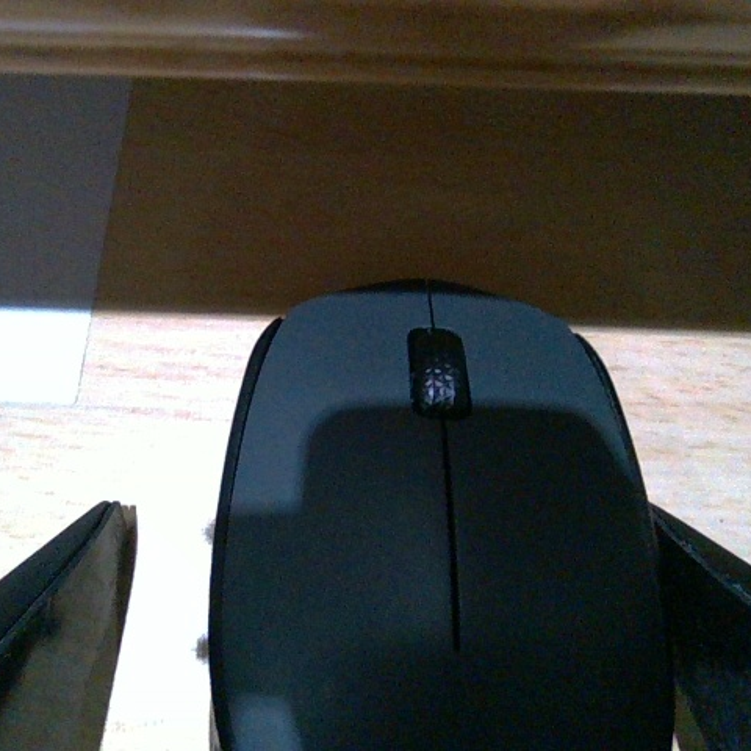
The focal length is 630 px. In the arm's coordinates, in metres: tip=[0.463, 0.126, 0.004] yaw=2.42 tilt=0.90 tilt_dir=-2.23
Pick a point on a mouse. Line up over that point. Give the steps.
Mouse: pixel (443, 595)
Going straight down, the gripper lands at: (359, 522)
Offset right in the picture ≈ 0.010 m
Offset up in the picture ≈ -0.011 m
Picture right, in the arm's axes = (cos(yaw), sin(yaw)) = (cos(2.42), sin(2.42)) = (-0.751, 0.661)
Picture up, in the arm's axes = (-sin(yaw), cos(yaw)) = (-0.661, -0.751)
Move = offset right · picture right + offset up · picture up = 0.010 · (-0.751, 0.661) + (-0.011) · (-0.661, -0.751) = (0.000, 0.015) m
Target = tip + move = (0.463, 0.126) + (0.000, 0.015) = (0.463, 0.141) m
Length of the move = √(0.000² + 0.015²) = 0.015 m
Lined up before moving (within 0.02 m)? 0.015 < 0.02, so yes
